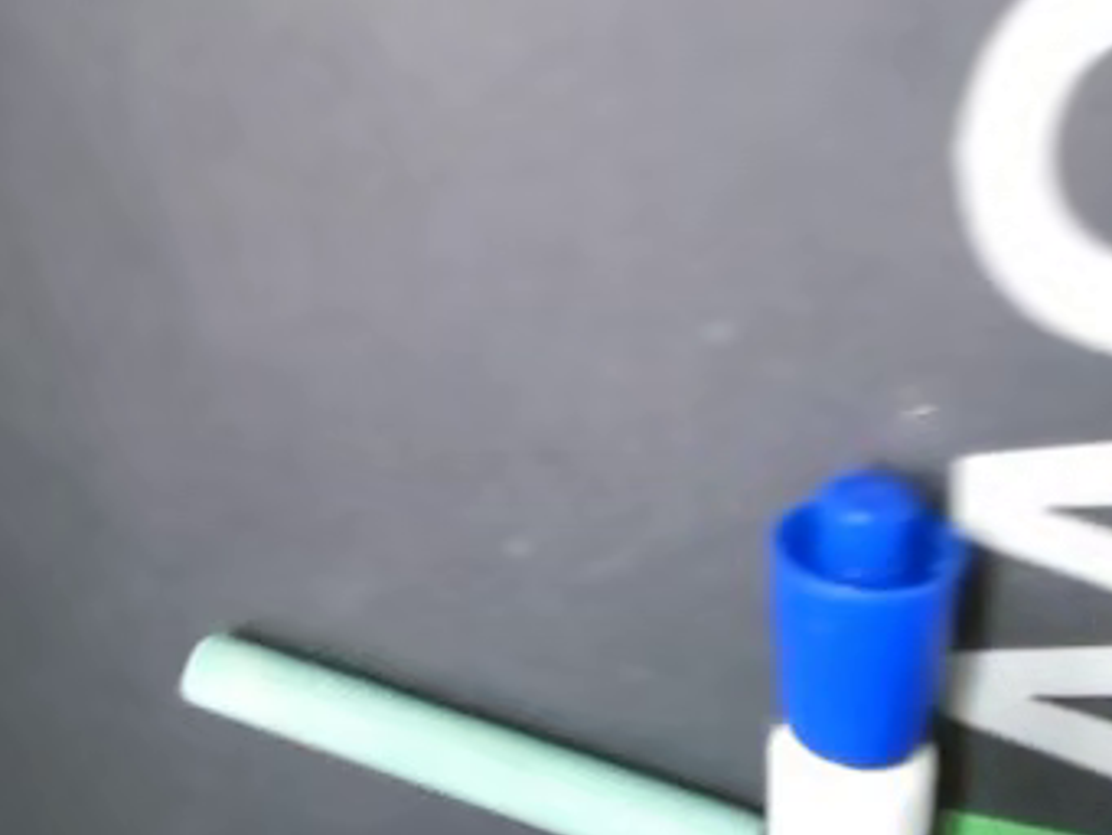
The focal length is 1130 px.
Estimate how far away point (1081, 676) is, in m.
0.120
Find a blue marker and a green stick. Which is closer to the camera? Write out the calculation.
Blue marker: pixel (869, 640), depth ≈ 10.6 cm
Green stick: pixel (474, 742), depth ≈ 14.6 cm
Depths: 10.6 < 14.6
Answer: blue marker
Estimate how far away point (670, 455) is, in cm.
12.5
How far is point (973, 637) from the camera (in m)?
0.122
